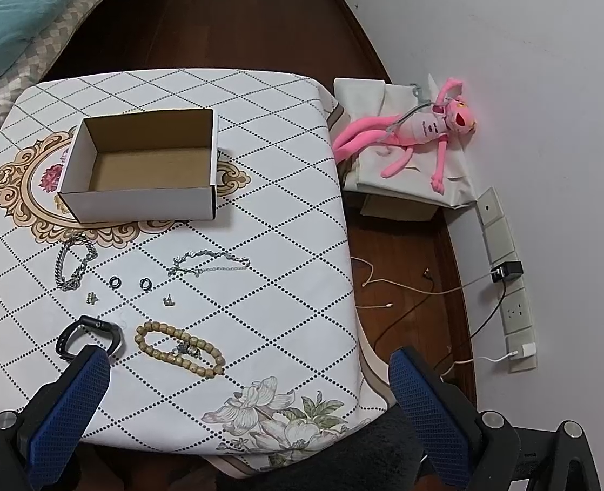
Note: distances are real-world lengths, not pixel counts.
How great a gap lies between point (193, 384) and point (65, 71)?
145.1cm

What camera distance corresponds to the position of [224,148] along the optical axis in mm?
438

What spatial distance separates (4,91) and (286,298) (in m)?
0.67

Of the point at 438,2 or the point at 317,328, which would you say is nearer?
the point at 317,328

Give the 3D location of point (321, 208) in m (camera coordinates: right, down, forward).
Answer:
(0.025, -0.048, 0.426)

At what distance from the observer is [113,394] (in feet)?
0.92

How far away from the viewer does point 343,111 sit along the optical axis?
0.63 metres

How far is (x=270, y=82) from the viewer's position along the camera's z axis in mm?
519

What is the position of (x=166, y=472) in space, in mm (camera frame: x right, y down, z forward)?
(-283, 513, 572)

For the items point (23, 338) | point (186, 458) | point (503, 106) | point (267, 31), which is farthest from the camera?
point (267, 31)

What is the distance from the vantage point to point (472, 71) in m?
0.73

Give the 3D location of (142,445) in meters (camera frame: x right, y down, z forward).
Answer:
(-0.155, 0.208, 0.268)

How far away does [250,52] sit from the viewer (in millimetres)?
1250

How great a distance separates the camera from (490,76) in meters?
0.67

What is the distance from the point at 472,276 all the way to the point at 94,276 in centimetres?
85.4

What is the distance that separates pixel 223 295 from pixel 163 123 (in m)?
0.23

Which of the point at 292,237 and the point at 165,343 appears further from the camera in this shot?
the point at 292,237

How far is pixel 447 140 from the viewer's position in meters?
0.82

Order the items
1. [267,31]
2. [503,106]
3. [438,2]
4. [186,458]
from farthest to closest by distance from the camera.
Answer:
1. [267,31]
2. [438,2]
3. [503,106]
4. [186,458]

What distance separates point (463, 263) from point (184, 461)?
0.86m

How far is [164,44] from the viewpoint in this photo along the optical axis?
3.890ft

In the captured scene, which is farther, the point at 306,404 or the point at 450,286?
the point at 450,286

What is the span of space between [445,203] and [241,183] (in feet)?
2.03
